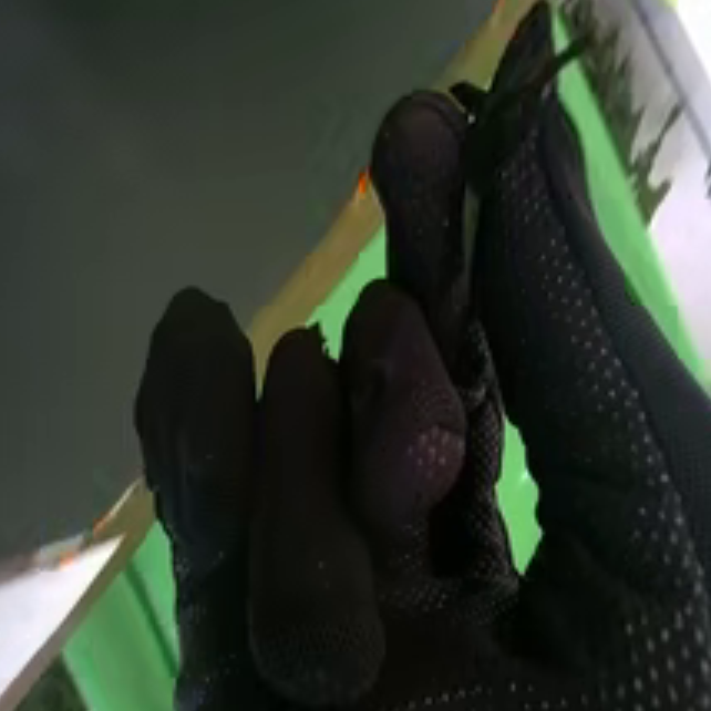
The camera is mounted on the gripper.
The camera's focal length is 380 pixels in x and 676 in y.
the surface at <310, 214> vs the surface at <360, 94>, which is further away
The surface at <310, 214>.
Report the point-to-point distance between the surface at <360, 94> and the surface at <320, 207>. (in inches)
Around 2.6 inches.
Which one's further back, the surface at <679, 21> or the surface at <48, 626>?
The surface at <679, 21>.
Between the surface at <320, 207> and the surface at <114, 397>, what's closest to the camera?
The surface at <114, 397>.
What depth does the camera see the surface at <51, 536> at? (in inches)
Around 10.4 inches.
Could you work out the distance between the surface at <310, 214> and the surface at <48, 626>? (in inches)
Around 12.9 inches.
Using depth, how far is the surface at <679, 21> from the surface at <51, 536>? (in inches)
Around 119.7 inches.
